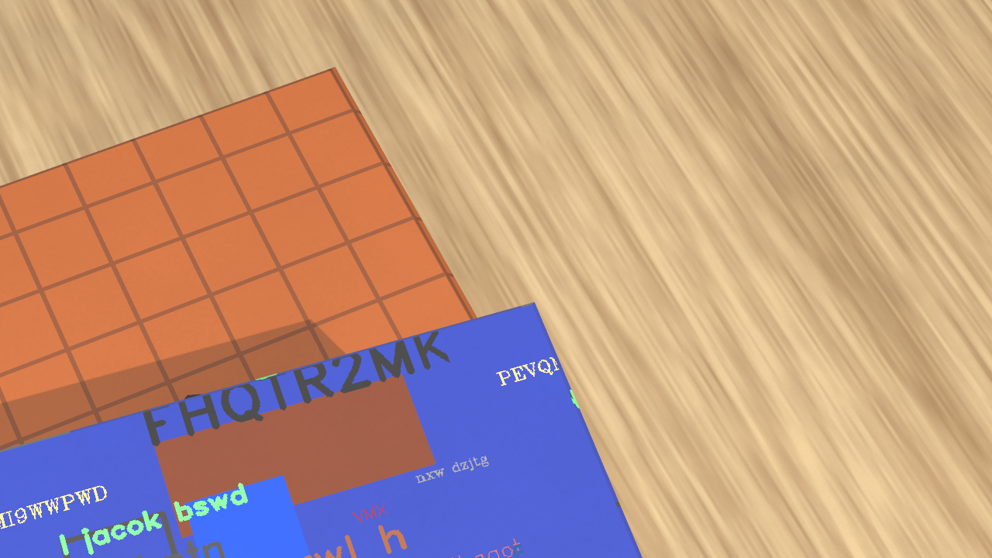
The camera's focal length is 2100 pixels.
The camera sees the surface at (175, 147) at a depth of 45cm.
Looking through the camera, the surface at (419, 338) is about 34cm away.
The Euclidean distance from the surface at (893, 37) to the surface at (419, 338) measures 103cm.
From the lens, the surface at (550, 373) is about 34cm away.
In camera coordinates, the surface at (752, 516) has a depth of 114cm.
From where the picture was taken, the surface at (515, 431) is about 33cm away.
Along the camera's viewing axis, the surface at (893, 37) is 132cm out.
